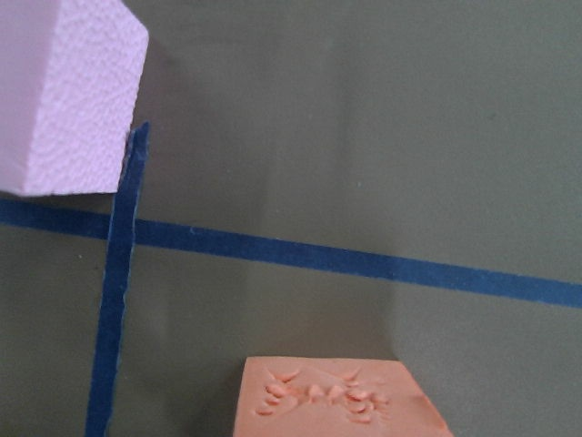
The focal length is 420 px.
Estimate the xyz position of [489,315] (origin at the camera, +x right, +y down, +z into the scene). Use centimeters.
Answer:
(8.0, 3.8, 17.0)

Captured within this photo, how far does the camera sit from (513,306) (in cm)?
17.0

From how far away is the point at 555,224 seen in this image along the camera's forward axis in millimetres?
168

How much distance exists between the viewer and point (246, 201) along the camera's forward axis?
0.162 metres

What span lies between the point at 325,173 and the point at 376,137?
0.079 ft

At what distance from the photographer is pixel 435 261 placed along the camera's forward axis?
16.7cm

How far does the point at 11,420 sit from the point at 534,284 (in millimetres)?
214

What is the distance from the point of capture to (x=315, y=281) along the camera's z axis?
0.165 meters

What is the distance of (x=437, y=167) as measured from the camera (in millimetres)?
164

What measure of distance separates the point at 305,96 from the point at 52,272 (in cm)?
11.7

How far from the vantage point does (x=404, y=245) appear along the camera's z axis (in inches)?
6.53

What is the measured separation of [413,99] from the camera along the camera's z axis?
16.1 centimetres

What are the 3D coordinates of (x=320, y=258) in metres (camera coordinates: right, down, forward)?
(0.011, 0.014, 0.165)

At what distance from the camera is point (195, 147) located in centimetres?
15.9

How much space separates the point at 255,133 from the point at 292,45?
0.035 m

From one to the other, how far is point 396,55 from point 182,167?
9.1cm

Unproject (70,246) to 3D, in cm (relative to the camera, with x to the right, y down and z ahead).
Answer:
(-8.4, 1.0, 16.0)

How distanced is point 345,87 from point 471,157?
0.056 m
